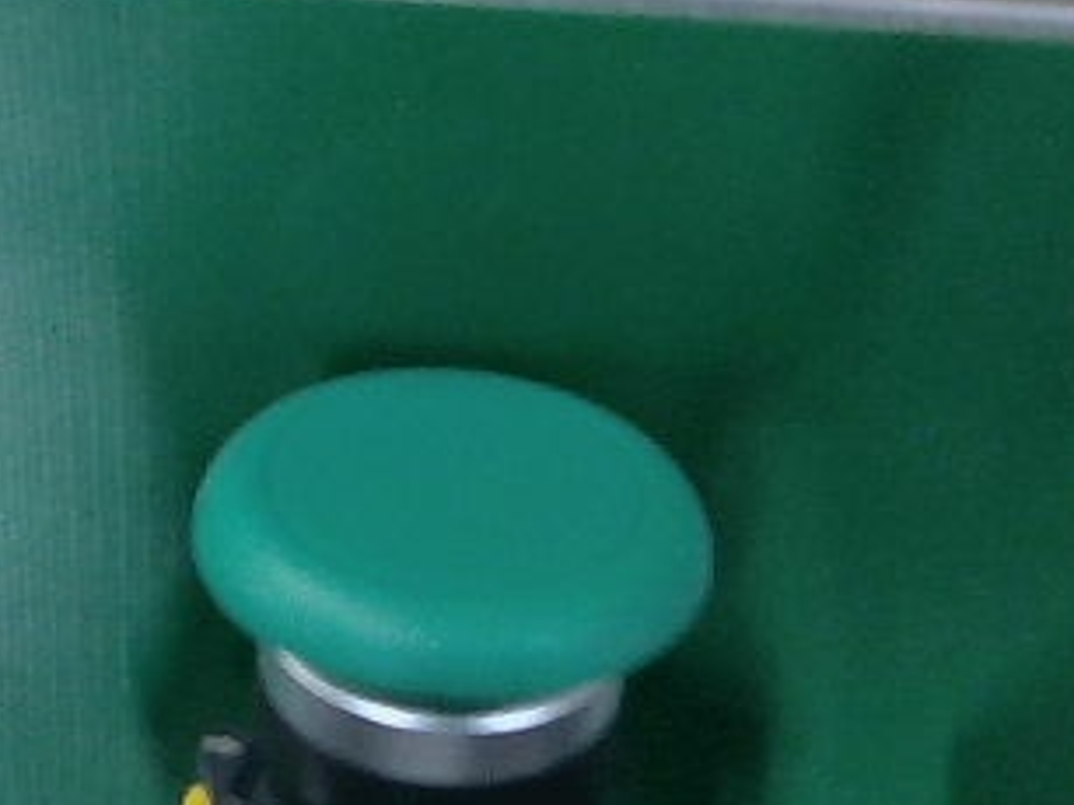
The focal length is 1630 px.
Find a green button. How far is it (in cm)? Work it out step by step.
Position in the image: (456, 537)
Edge pixels: (194, 539), (708, 539)
Apparent span = 708 - 194 = 514 px
Actual span ~ 4.1 cm
Depth = focal length * actual span / apparent span = 1630 * 4.1 / 514 = 13.0 cm
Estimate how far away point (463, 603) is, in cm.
12.3
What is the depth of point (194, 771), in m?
0.157
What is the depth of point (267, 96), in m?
0.130
